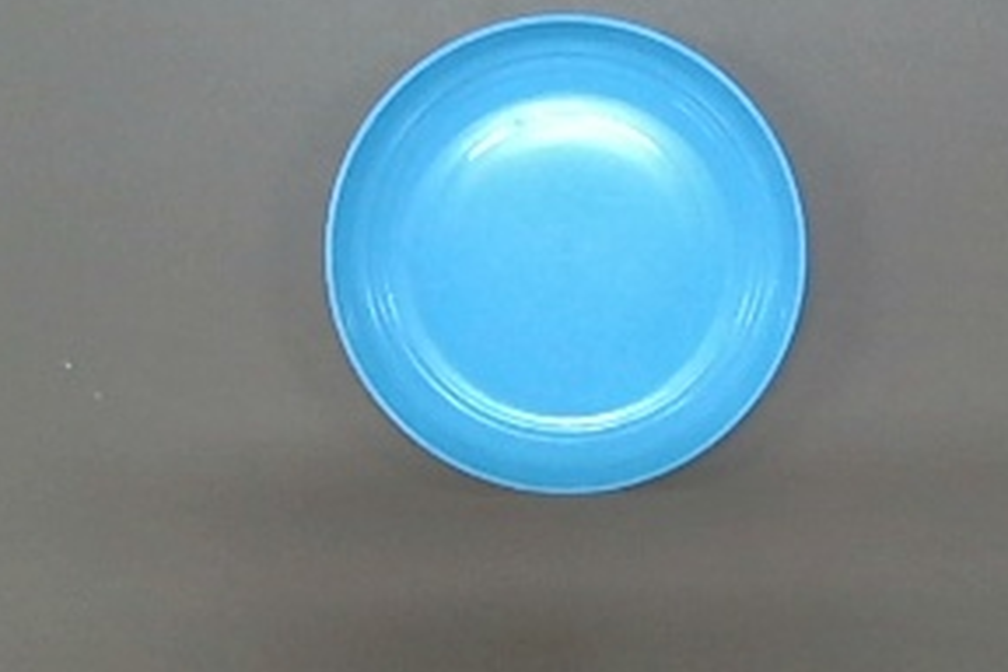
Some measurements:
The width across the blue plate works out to 197 millimeters.
